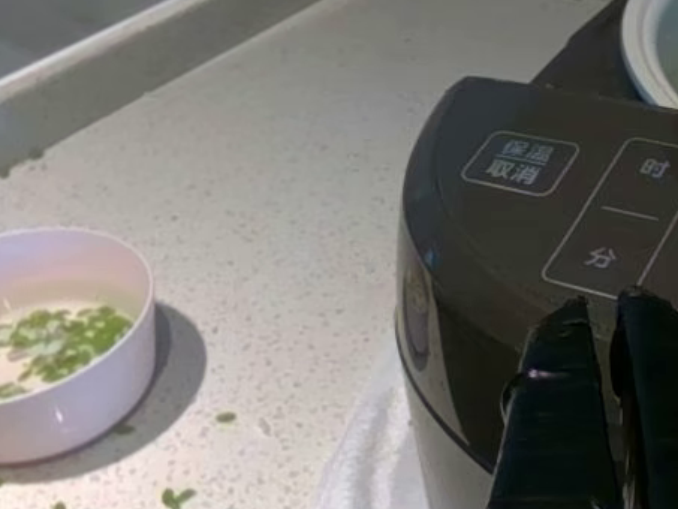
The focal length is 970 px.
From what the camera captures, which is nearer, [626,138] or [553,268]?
[553,268]

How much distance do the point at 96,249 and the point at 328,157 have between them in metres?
0.16

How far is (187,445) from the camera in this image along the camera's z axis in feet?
1.40

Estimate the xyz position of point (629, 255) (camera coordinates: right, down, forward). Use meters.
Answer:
(0.054, 0.000, 0.178)

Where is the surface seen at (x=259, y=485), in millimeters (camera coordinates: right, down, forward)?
(-33, 95, 400)

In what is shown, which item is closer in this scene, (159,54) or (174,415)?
(174,415)

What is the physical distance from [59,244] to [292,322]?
0.368 feet

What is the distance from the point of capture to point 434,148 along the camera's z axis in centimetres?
21.8

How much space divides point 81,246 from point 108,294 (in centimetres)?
2.5

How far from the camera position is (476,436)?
194 mm

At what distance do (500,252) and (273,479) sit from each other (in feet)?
0.79

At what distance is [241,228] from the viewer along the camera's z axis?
54.8cm

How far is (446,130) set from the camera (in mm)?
221

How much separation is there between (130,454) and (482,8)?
0.45m

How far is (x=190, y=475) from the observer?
0.41 meters

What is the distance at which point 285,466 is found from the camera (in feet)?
1.33

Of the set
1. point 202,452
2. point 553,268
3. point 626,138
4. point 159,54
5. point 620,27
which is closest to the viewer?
point 553,268

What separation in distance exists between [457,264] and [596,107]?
5.3 cm

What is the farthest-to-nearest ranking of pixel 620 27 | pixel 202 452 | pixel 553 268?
pixel 202 452
pixel 620 27
pixel 553 268

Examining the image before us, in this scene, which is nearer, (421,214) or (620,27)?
(421,214)

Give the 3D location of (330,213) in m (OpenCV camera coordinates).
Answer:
(-0.004, -0.021, 0.550)

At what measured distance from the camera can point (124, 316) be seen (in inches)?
18.72

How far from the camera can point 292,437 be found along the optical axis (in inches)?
16.46
